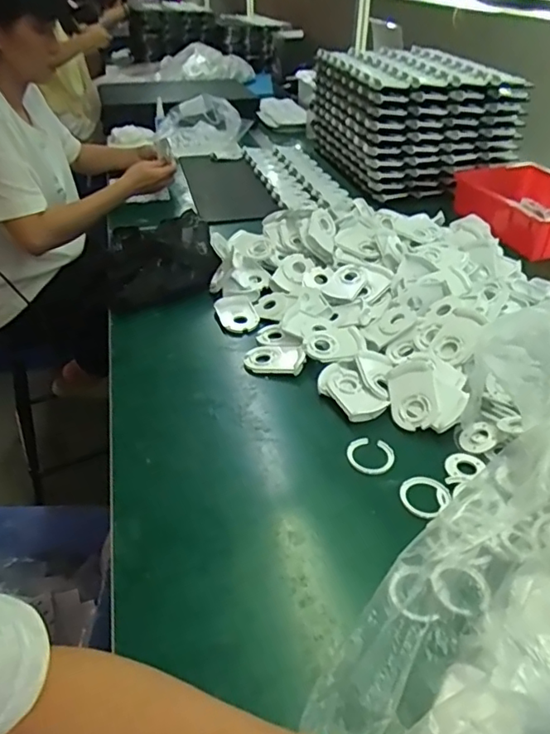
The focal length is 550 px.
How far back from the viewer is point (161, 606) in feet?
1.547

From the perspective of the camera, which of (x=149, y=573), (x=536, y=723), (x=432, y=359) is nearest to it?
(x=536, y=723)

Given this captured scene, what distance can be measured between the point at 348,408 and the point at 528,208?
0.814 metres

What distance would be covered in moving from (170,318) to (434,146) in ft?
2.634

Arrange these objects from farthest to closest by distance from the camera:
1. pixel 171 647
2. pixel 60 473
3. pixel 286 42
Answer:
pixel 286 42, pixel 60 473, pixel 171 647

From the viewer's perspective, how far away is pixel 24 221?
1.070 m

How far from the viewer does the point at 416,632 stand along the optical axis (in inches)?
17.02

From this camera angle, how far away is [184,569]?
502 mm

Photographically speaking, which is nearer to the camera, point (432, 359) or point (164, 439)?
point (164, 439)

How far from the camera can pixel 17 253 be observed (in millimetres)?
1137

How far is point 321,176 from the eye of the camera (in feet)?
4.723

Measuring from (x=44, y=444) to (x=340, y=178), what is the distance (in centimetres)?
130.2

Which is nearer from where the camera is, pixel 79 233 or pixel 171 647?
pixel 171 647

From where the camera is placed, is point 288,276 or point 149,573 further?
point 288,276

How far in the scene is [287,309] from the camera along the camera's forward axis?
32.80 inches

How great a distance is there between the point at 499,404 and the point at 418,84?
836 millimetres

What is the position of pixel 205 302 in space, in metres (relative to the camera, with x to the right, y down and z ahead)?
(-0.117, -0.107, 0.909)

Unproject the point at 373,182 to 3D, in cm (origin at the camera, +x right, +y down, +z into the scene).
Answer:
(23.2, -43.6, 129.3)

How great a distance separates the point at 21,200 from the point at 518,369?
0.923 m

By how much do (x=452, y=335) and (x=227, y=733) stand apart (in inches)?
21.18

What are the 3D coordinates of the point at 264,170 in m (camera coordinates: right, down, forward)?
(-0.030, -0.564, 1.565)

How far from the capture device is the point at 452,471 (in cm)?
60.2

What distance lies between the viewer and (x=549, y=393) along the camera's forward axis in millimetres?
583
